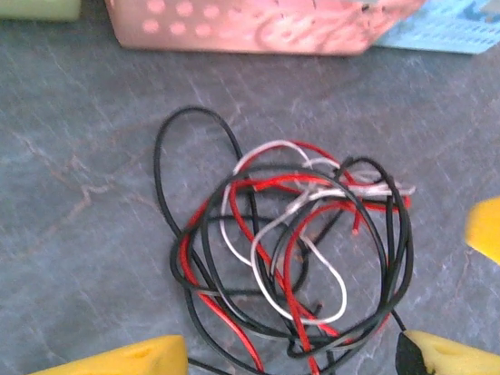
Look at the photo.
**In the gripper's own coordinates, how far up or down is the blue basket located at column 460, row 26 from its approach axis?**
In the gripper frame, the vertical correction needed to align with the blue basket located at column 460, row 26 is 8.9 cm up.

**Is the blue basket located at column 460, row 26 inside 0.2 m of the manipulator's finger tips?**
No

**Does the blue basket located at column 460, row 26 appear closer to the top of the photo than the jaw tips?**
Yes.

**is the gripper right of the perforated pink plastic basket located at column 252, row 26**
Yes

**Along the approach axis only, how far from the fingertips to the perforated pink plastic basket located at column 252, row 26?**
Along the gripper's pointing direction, the perforated pink plastic basket located at column 252, row 26 lies ahead of the fingertips by 17.5 cm.

